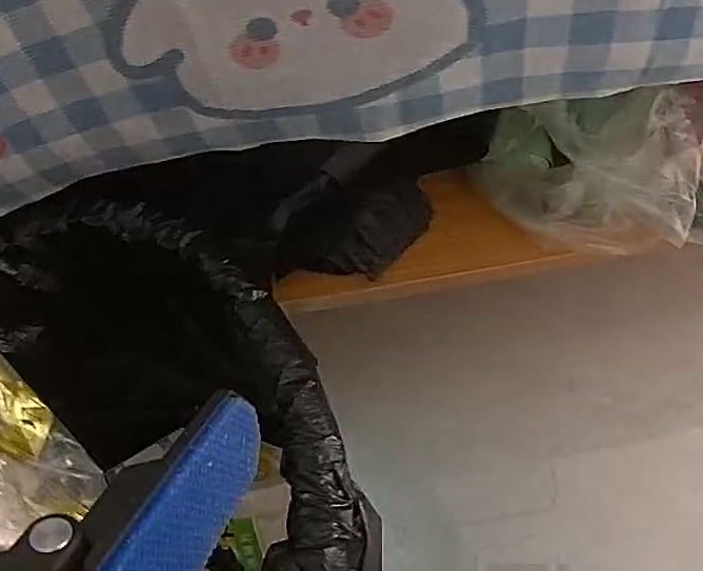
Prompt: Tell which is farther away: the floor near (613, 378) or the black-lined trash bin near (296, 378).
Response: floor

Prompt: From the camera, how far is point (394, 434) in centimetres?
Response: 49.0

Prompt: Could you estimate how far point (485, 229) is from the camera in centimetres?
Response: 35.3

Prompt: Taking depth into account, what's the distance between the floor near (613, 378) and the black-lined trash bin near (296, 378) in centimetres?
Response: 32.3

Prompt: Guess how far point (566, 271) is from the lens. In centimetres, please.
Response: 51.6

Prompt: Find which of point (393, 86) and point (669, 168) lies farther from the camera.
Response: point (669, 168)

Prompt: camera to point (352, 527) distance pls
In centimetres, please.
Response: 21.9

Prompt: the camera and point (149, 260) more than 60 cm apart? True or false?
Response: False.

